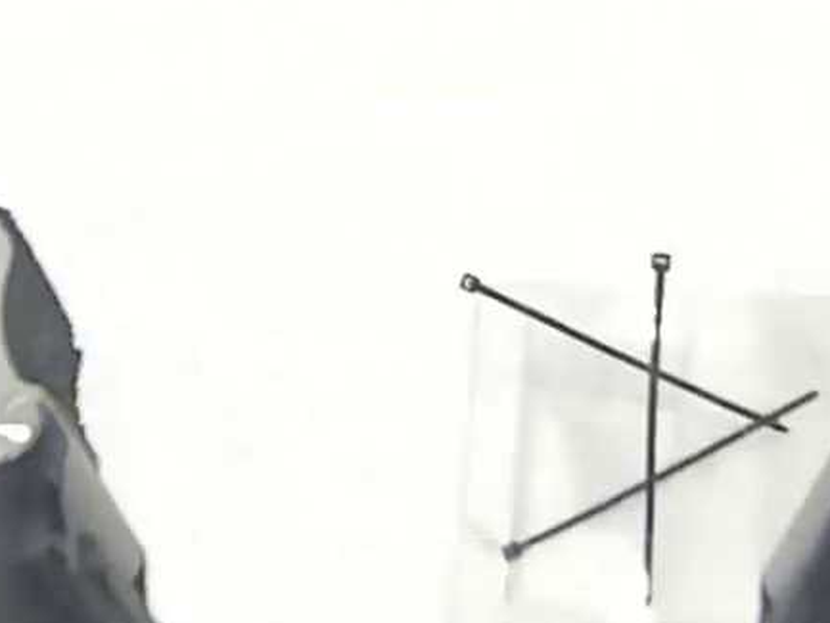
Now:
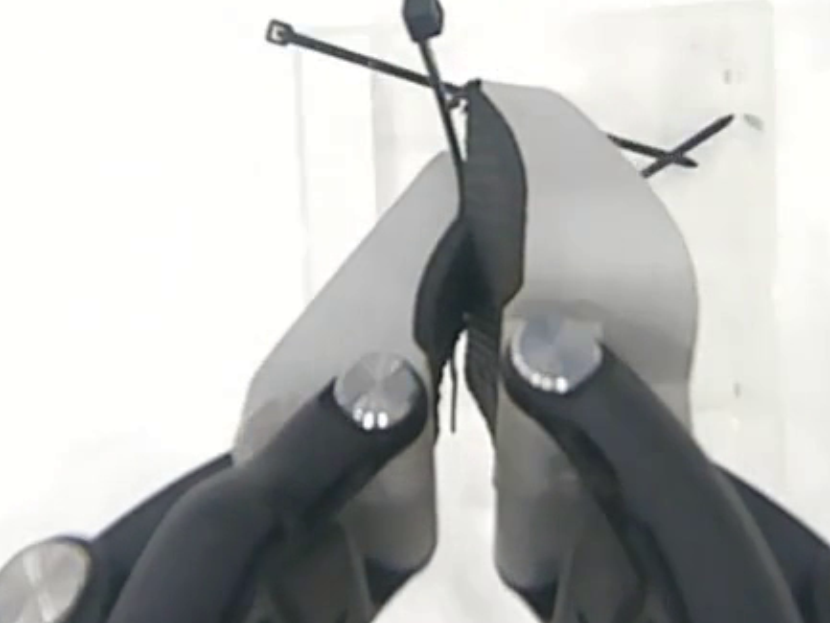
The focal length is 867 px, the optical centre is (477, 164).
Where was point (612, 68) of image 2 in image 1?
[720, 343]
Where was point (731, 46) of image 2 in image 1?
[812, 335]
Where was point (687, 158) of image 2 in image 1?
[778, 423]
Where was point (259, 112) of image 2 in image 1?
[436, 346]
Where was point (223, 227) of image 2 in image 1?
[393, 435]
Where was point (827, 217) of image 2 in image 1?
out of view
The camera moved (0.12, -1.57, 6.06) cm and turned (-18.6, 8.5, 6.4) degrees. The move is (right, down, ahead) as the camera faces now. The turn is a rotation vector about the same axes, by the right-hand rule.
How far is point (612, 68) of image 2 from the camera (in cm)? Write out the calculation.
Same point in image 1: (720, 343)
Lens distortion: small
Corrected for the turn = (720, 343) rotated by (18.6, -8.5, -6.4) degrees = (586, 37)
Disparity in y = 37 - 68 = -31 px
Pixels from centre = 37 - 164 = -127 px
Depth = (focal length · move down - pixels from centre · move ahead) / disparity = (867 · (-1.57) - (-127) · 6.06) / (-31) = (-1361.19 - (-769.62)) / (-31) = -591.57 / (-31) = 19.1 cm
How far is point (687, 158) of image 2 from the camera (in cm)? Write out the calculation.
Same point in image 1: (778, 423)
Lens distortion: small
Corrected for the turn = (778, 423) rotated by (18.6, -8.5, -6.4) degrees = (641, 105)
Disparity in y = 105 - 158 = -53 px
Pixels from centre = 105 - 164 = -59 px
Depth = (focal length · move down - pixels from centre · move ahead) / disparity = (867 · (-1.57) - (-59) · 6.06) / (-53) = (-1361.19 - (-357.54)) / (-53) = -1003.65 / (-53) = 18.9 cm
